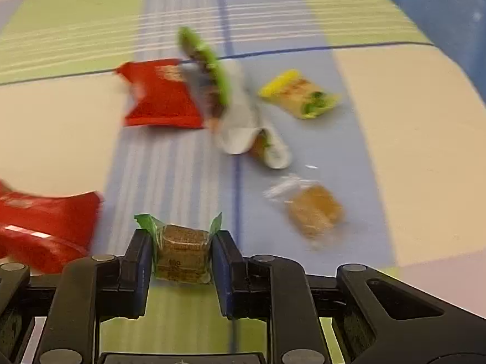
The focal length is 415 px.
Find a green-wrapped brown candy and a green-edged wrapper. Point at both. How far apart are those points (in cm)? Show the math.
Green-wrapped brown candy: at (181, 250), depth ≈ 13.6 cm
Green-edged wrapper: at (216, 85), depth ≈ 23.2 cm
Gap in the image plane ≈ 7.0 cm
Depth gap = 23.2 − 13.6 = 9.6 cm
Total distance = √(gap in the image plane² + depth gap²) = √(7.0² + 9.6²) = 11.9 cm
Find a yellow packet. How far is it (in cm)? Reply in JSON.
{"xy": [299, 93], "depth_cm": 23.9}
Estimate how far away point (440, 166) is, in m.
0.198
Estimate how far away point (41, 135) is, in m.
0.262
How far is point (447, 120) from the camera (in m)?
0.220
